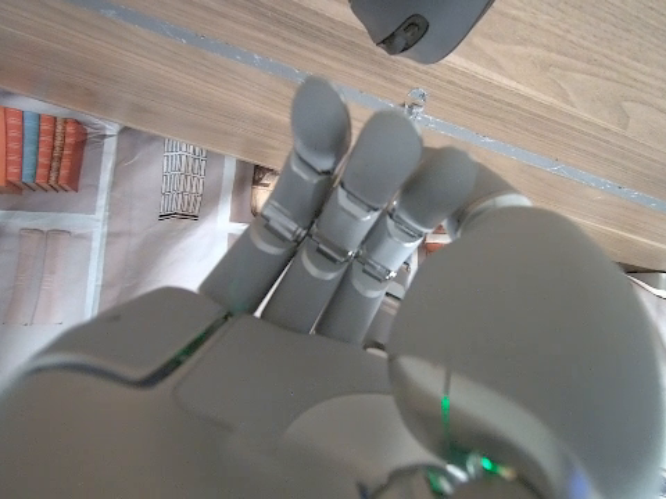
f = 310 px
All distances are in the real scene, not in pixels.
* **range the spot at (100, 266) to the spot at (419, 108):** 51.2 cm.
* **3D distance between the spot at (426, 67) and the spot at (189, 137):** 38.3 cm.
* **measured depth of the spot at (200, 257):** 52.7 cm.
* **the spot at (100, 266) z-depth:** 51.5 cm.
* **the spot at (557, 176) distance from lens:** 33.4 cm.
